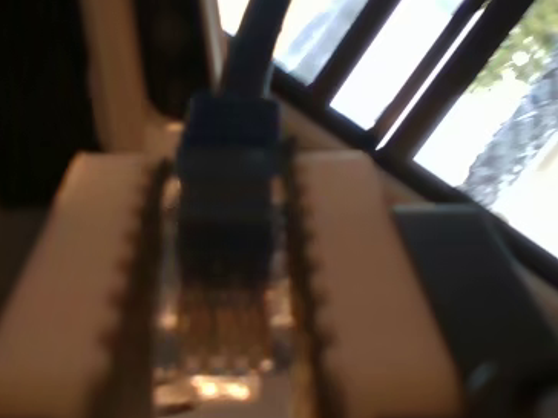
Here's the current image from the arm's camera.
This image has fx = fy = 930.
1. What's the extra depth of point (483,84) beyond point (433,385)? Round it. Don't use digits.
two hundred seventy-nine centimetres
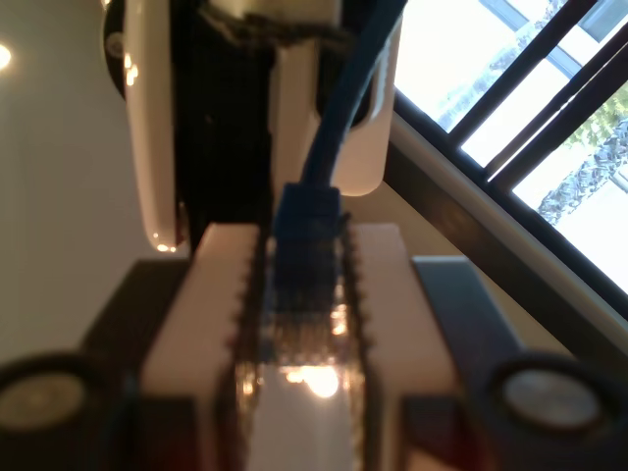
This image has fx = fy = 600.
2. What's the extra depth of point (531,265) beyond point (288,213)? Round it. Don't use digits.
two hundred fifty-four centimetres
